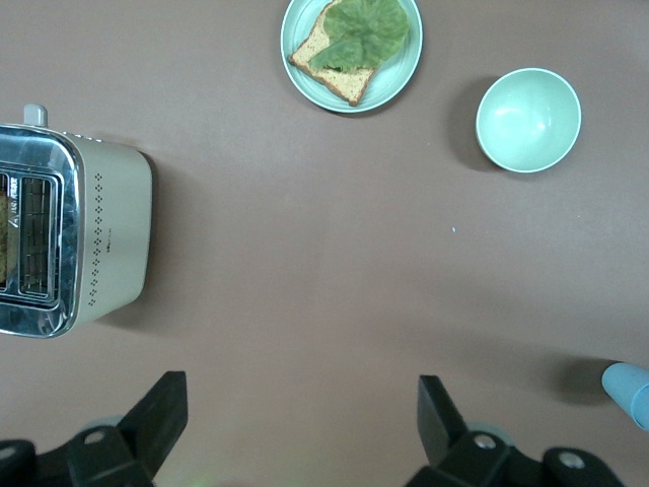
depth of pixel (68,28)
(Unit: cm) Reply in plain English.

The distance between the lens and pixel (68,28) is 58.9 centimeters.

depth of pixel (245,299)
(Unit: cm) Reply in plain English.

The distance between the lens and pixel (245,299) is 62.7 centimeters.

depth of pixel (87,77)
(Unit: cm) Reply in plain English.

The distance between the lens and pixel (87,77) is 59.7 centimeters.

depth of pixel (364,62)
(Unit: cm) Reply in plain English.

The distance between the lens and pixel (364,62) is 53.7 centimeters.

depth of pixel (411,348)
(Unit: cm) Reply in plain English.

The distance between the lens and pixel (411,348) is 61.9 centimeters.

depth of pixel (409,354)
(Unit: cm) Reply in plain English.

The distance between the lens and pixel (409,354) is 62.1 centimeters.

